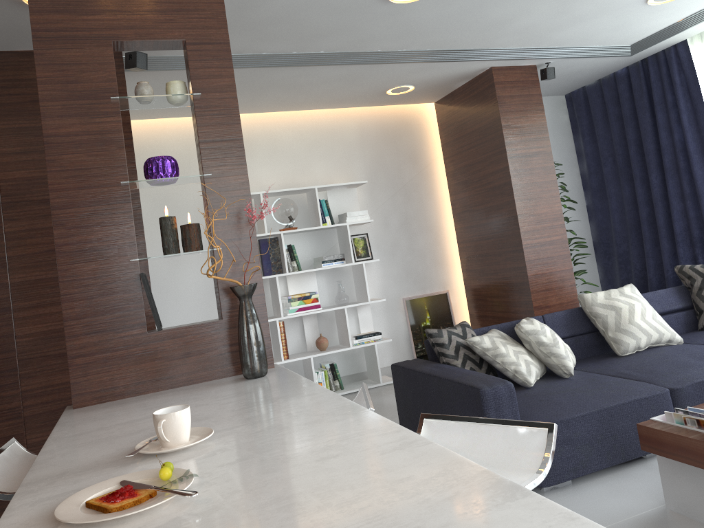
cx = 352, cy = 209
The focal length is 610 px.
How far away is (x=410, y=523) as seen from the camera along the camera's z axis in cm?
84

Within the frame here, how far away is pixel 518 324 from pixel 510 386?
2.63 feet

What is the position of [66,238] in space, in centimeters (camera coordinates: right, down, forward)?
(-103, 11, 219)

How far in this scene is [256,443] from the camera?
1.35 metres

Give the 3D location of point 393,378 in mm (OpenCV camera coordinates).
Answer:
(243, 984, 3544)

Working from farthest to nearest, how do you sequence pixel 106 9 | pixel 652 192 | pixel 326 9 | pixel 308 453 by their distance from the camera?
pixel 652 192 → pixel 326 9 → pixel 106 9 → pixel 308 453

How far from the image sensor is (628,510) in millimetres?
2386

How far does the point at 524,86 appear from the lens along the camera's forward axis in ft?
17.0

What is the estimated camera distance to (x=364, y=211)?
5515 millimetres

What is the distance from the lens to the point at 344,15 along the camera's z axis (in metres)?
3.57

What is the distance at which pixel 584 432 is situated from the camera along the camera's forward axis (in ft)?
8.90

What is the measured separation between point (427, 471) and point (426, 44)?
3655 millimetres

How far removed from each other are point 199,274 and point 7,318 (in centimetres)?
208

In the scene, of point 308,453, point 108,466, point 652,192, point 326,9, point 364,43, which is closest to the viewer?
point 308,453

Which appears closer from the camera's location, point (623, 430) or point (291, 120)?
point (623, 430)

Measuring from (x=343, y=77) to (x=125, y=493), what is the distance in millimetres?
4001

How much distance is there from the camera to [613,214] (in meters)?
6.14

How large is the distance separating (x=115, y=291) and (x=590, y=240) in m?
5.46

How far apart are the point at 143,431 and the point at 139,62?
2464mm

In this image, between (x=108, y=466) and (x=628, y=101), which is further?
(x=628, y=101)

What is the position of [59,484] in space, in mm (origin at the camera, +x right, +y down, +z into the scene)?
(-613, 575, 1272)

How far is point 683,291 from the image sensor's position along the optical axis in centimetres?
428

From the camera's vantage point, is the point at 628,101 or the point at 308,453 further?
the point at 628,101
